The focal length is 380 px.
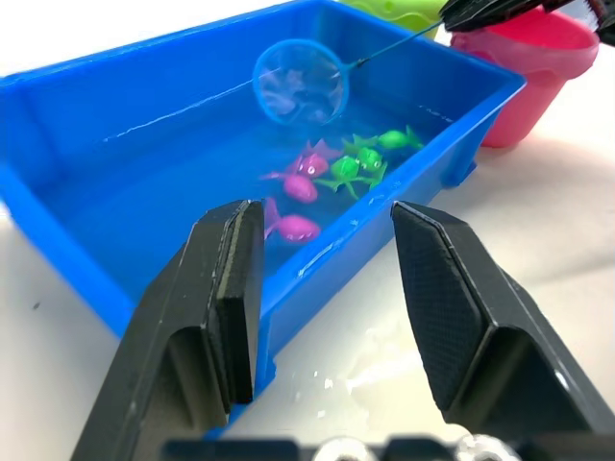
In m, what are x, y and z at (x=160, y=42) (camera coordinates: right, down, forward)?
(-0.092, -0.117, 0.239)

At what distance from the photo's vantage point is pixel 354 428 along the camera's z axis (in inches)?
7.09

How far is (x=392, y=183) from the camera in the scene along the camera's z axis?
0.576 ft

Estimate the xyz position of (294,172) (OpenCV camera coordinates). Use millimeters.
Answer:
(-7, -38, 262)

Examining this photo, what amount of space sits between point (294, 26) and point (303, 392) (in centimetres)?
27.6

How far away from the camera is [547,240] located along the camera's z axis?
283 mm

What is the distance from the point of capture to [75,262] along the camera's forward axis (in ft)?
0.432

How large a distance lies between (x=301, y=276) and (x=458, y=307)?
0.255 feet

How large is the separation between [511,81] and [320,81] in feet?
0.463

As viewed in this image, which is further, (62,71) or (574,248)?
(574,248)

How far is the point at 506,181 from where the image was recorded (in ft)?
1.064

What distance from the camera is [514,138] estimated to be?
327 millimetres

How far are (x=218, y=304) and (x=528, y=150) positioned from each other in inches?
15.32

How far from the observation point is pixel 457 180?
300 mm

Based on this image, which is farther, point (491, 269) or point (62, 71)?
point (62, 71)

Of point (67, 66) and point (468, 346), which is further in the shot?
point (67, 66)

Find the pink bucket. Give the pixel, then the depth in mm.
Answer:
(529, 53), 268 mm

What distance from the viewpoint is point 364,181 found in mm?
256
